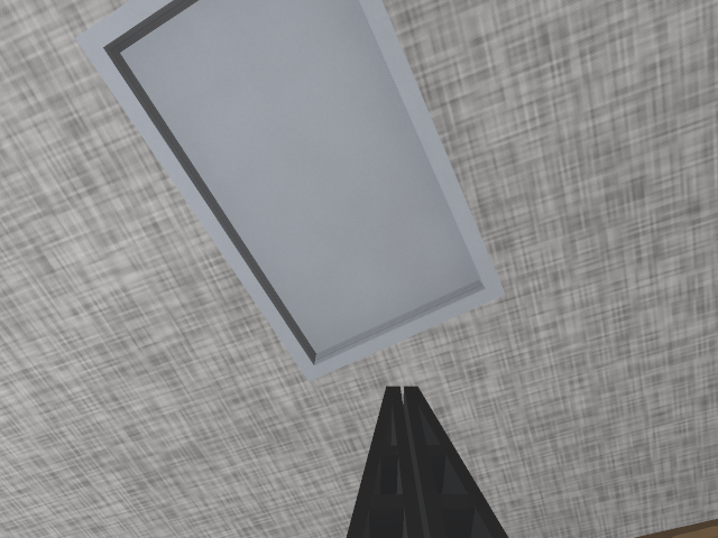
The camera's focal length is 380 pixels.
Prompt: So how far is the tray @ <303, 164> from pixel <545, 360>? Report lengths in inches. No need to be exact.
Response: 4 inches.

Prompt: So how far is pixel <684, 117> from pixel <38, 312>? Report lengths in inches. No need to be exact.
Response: 9 inches.

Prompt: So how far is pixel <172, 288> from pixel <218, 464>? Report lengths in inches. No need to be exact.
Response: 3 inches.

